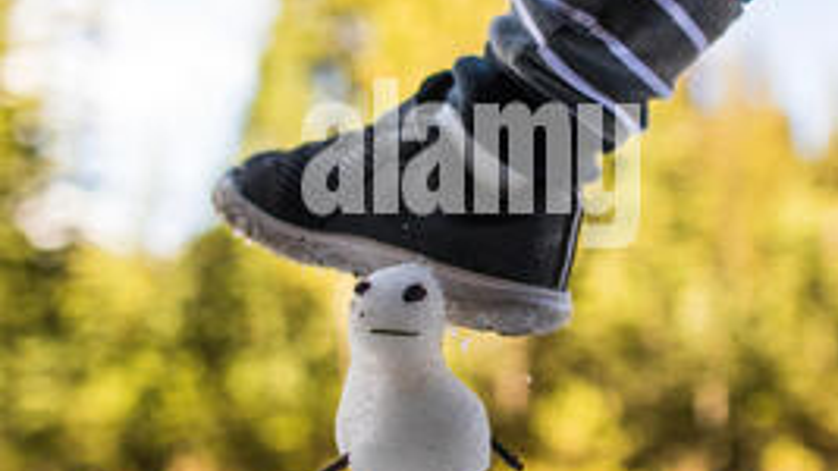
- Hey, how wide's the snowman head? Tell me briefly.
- Somewhere near 1.5 inches.
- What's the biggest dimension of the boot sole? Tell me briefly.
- Looks like 7.1 inches.
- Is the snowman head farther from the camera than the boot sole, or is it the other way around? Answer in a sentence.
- The boot sole is farther.
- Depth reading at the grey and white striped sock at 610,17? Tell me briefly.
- 20.0 inches from the camera.
